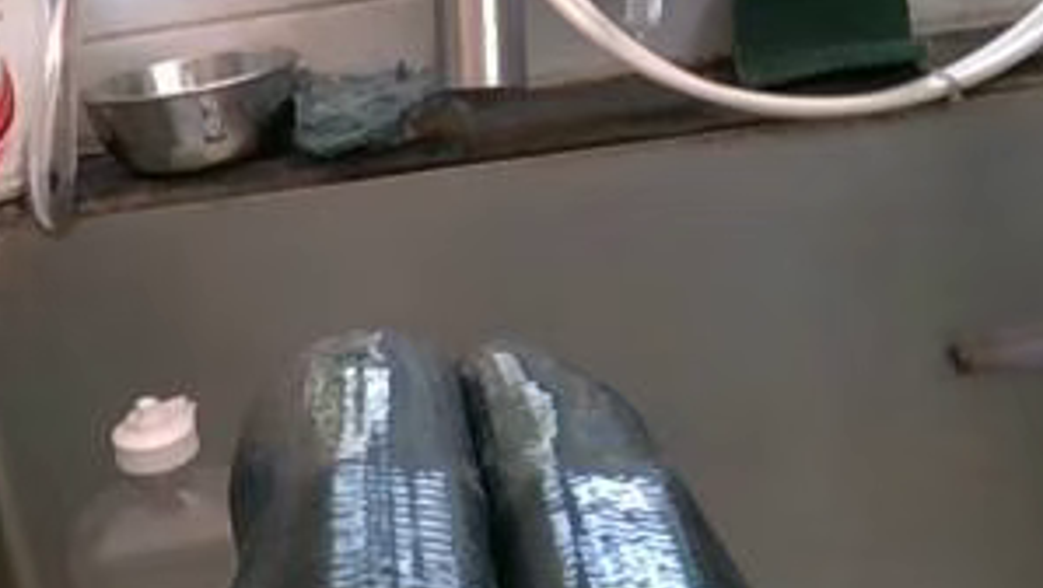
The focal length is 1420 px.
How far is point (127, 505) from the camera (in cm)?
48.7
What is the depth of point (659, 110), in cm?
50.9
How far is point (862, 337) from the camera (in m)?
0.520
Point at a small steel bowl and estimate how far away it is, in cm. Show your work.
Location: (218, 106)
Edges: (100, 129), (293, 97)
Size in the image = sqrt((293 - 100)^2 + (129 - 97)^2) = 196 px
Actual size: about 7.3 cm
Distance from the camera = focal length * actual size / size in the image = 1420 * 7.3 / 196 = 52.9 cm
